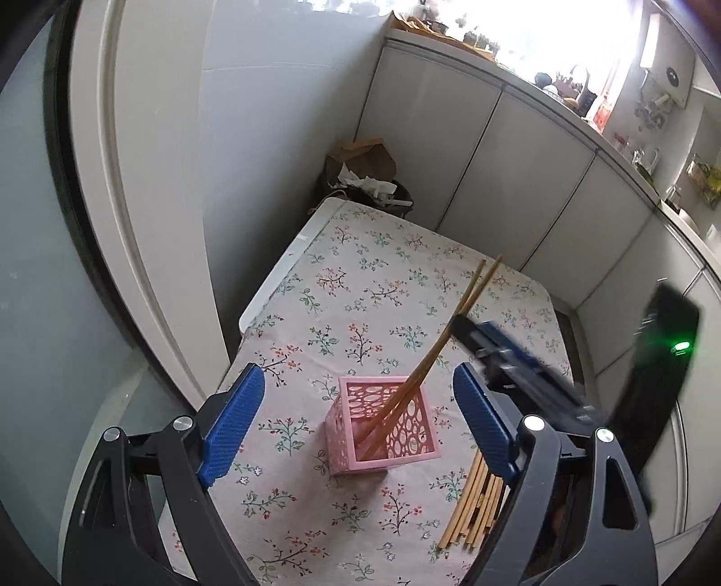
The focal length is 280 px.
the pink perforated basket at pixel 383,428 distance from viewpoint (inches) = 8.8
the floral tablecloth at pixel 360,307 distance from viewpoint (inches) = 15.8
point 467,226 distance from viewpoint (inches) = 37.7
